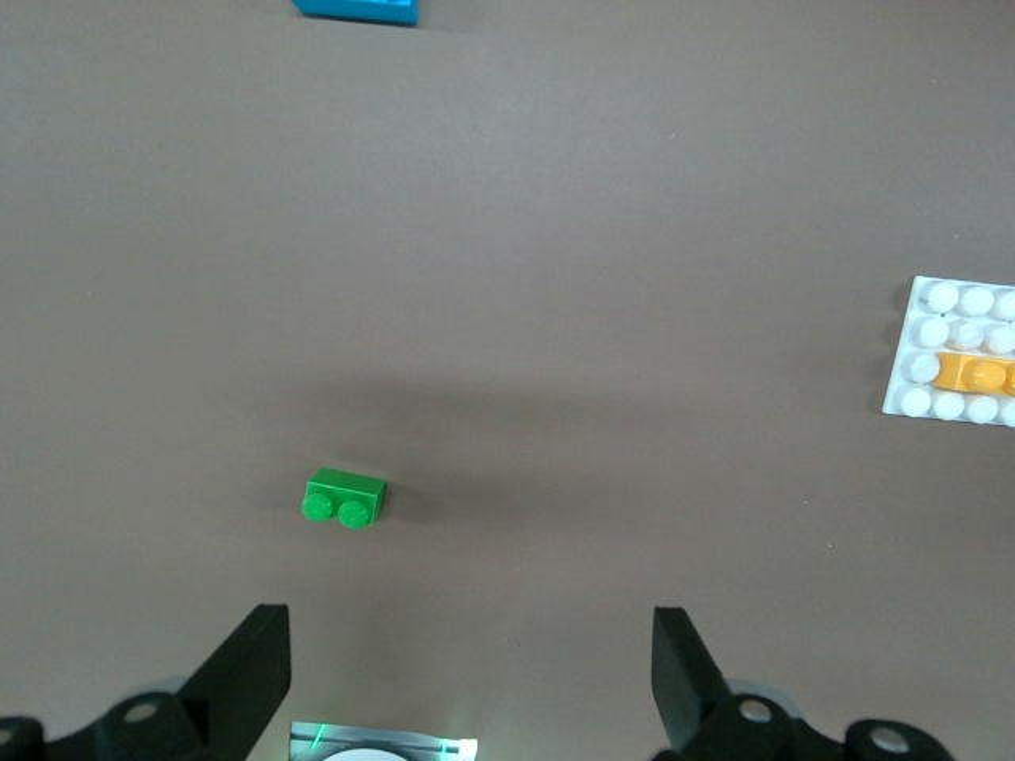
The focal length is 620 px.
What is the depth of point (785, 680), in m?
0.640
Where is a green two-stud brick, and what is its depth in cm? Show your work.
Location: (343, 498)
Edges: (305, 491), (381, 507)
Apparent size = √((381 − 305)² + (507 − 491)²) = 78 px
Actual size ≈ 6.7 cm
Depth = focal length × actual size ÷ apparent size = 620 × 6.7 ÷ 78 = 53.3 cm
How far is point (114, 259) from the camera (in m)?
0.531
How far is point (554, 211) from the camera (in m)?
0.527
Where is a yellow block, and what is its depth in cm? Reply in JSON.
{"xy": [972, 373], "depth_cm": 54.8}
